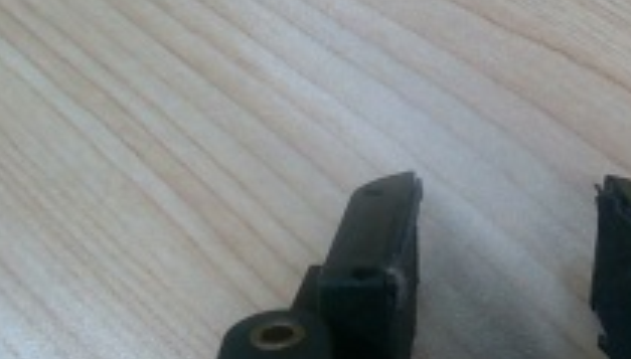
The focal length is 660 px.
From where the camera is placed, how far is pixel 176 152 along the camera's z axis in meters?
0.133

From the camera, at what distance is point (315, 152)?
0.128 m

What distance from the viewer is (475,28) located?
13.6cm

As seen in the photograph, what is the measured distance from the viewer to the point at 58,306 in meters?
0.122

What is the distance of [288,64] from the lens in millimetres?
139

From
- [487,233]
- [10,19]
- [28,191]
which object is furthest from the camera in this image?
[10,19]

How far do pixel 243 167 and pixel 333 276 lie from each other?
0.060 metres

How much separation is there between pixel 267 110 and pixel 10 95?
52 mm

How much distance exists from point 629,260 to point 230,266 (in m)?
0.069

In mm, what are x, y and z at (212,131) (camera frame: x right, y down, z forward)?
(-19, -9, 134)

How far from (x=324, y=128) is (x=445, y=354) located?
0.164 ft

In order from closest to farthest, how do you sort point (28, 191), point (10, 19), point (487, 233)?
point (487, 233) < point (28, 191) < point (10, 19)

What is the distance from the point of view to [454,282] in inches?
4.38

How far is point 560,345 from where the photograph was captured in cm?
10.3

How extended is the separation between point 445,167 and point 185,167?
4.9cm

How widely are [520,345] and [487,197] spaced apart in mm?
28

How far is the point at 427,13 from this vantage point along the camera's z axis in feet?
0.460

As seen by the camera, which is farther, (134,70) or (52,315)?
(134,70)

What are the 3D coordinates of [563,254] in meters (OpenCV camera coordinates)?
(0.044, 0.013, 0.110)

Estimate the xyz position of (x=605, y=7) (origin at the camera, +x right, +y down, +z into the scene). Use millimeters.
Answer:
(62, -37, 134)

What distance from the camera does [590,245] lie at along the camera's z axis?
0.360ft
